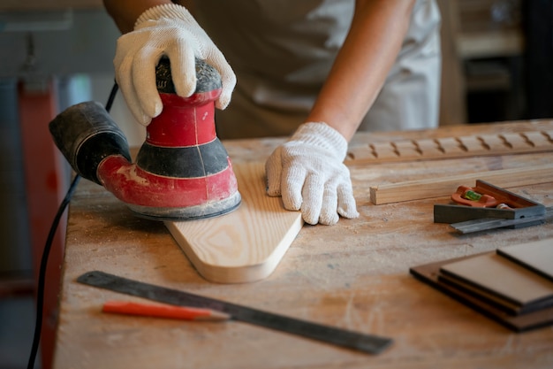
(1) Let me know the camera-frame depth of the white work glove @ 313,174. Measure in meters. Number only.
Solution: 1.182
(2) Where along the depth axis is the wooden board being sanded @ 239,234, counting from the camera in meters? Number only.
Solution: 1.072
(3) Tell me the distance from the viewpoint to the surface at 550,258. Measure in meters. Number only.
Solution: 0.972
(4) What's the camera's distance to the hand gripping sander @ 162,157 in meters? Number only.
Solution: 1.106
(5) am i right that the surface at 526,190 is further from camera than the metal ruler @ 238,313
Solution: Yep.
